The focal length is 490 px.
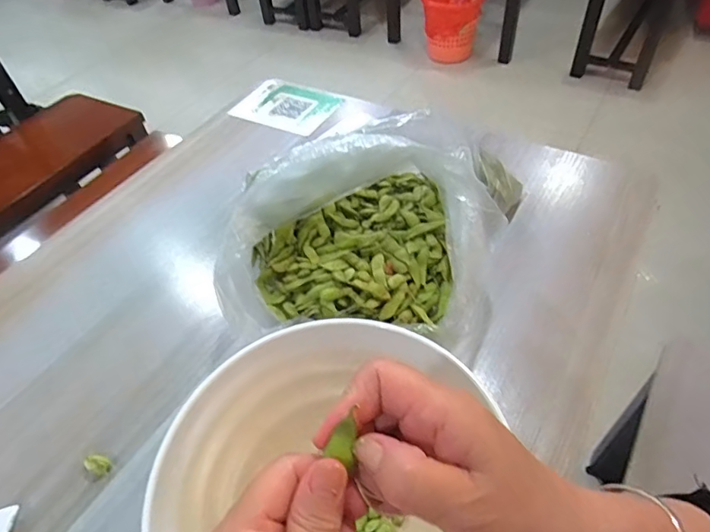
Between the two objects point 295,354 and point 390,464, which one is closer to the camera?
point 390,464

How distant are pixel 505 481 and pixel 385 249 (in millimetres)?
301

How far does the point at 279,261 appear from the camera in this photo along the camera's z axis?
0.474m

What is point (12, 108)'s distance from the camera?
147.8 centimetres

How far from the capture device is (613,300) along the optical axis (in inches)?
17.95

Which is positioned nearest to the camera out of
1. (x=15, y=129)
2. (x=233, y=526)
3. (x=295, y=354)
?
(x=233, y=526)

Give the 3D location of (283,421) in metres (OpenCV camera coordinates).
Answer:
(-0.052, 0.114, 0.355)

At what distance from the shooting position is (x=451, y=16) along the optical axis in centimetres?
211.6

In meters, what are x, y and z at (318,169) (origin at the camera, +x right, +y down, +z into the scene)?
(-0.032, -0.086, 0.429)

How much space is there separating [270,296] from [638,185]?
0.444 meters

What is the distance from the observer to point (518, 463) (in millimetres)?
193

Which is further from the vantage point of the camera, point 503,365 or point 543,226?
point 543,226

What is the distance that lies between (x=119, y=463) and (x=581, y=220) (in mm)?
502

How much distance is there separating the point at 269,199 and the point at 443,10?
6.646 feet

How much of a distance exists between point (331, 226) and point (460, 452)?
34.0cm

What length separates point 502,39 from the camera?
220.2cm

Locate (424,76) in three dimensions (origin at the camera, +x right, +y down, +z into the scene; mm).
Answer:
(320, -873, 2235)

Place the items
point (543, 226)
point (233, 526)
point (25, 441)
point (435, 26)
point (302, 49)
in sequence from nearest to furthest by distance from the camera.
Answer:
point (233, 526)
point (25, 441)
point (543, 226)
point (435, 26)
point (302, 49)

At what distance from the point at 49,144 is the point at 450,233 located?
144.4cm

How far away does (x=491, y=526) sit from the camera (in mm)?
182

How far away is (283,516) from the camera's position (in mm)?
192

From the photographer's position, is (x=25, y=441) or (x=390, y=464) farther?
(x=25, y=441)

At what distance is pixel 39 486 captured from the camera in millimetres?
388
